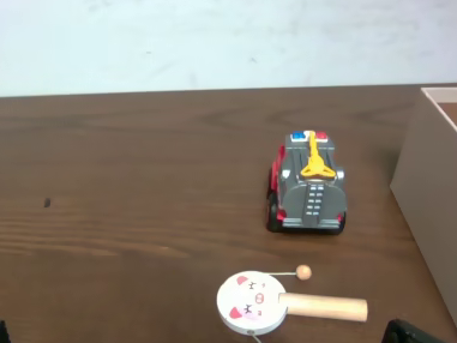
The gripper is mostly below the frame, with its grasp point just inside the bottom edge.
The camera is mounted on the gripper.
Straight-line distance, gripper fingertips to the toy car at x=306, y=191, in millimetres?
235 millimetres.
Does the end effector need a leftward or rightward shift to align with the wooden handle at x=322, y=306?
Right.
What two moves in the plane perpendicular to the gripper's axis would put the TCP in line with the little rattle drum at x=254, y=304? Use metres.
Right: 0.05 metres, down: 0.12 metres.
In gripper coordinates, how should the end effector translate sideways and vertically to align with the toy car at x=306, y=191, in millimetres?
Right: 94 millimetres, down: 54 millimetres.
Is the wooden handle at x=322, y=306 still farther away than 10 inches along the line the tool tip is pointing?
No.
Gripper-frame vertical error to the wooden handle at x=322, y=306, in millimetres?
Down: 112 millimetres.
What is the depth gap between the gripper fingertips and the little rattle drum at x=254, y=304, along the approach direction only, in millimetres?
148 millimetres.
